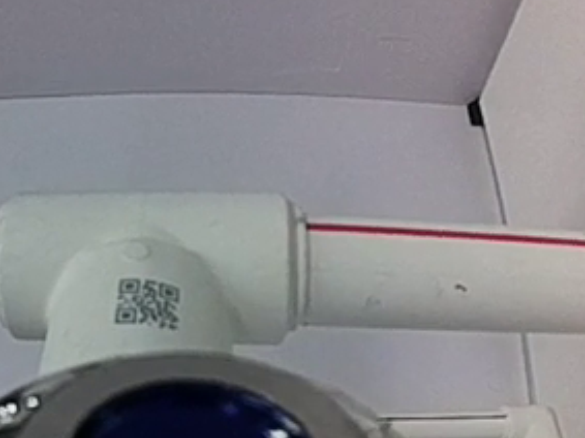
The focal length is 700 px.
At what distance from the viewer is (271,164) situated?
776 millimetres

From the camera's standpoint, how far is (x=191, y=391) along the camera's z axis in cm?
7.0

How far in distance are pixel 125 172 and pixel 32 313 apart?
2.088 feet

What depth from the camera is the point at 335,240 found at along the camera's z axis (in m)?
0.151

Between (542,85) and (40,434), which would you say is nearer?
(40,434)

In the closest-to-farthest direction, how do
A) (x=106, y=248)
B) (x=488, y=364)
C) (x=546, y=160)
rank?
1. (x=106, y=248)
2. (x=546, y=160)
3. (x=488, y=364)

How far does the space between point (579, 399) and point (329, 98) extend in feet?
1.490

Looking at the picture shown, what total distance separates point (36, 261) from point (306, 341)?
0.558m

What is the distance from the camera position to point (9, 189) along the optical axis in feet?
2.410

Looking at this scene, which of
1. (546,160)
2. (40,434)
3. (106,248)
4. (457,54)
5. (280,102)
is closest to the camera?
(40,434)

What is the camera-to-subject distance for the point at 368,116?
2.693ft

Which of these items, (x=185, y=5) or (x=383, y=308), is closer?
(x=383, y=308)

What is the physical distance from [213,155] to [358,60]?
0.194 m

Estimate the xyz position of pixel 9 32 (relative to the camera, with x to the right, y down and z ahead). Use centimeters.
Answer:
(-30.5, -21.2, 71.5)

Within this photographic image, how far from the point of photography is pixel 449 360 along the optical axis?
682 mm

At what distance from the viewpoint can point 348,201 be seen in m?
0.762

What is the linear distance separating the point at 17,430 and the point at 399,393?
24.77 inches

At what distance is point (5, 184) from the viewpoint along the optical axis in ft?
2.419

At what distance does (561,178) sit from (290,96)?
352 millimetres

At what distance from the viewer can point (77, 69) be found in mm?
776

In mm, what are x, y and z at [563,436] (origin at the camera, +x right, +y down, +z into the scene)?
(233, 176, 547)

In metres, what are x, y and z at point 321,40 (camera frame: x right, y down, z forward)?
(0.034, -0.193, 0.749)

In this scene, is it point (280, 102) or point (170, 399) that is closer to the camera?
point (170, 399)
